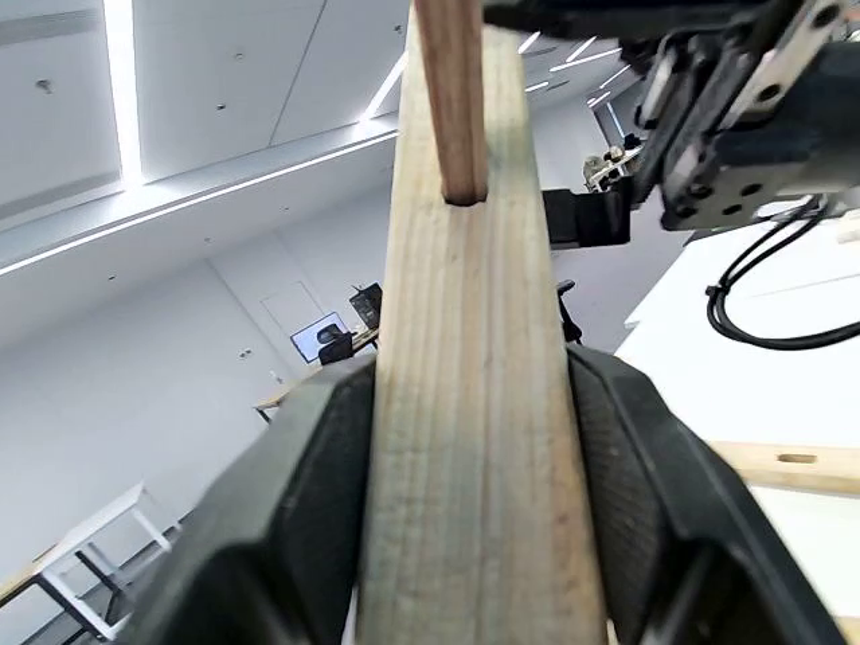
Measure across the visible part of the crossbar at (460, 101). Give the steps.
Actual size ≈ 1.2 cm
Endpoints: (429, 103), (482, 101)
Apparent size = √((482 − 429)² + (103 − 101)²) = 53 px
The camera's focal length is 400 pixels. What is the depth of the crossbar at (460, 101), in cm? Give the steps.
Depth = focal length × actual size / apparent size = 400 × 1.2 / 53 = 9.1 cm
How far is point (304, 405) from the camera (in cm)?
7.0
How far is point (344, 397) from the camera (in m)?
0.073
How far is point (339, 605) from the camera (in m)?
0.064
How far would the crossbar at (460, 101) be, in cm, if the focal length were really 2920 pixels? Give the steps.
Depth = focal length × actual size / apparent size = 2920 × 1.2 / 53 = 66.1 cm
